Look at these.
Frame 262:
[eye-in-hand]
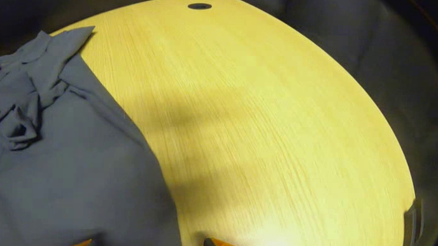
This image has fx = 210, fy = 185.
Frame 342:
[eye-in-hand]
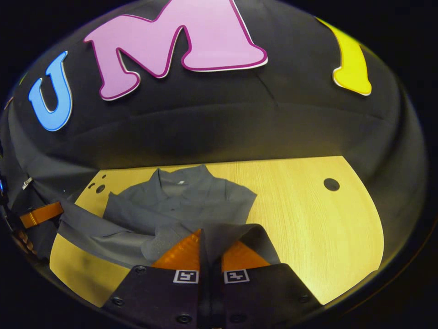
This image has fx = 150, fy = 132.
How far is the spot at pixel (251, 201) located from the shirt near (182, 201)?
179 mm.

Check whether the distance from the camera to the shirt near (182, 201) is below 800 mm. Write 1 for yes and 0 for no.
1

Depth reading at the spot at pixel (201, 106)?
291 mm.

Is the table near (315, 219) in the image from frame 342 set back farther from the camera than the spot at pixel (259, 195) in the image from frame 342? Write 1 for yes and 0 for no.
0

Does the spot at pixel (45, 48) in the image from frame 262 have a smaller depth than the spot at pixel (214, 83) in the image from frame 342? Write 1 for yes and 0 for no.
0

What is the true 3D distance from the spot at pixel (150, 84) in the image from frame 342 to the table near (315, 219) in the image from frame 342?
496 mm.

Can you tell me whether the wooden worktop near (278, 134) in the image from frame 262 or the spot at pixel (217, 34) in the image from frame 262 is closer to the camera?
The wooden worktop near (278, 134) in the image from frame 262.

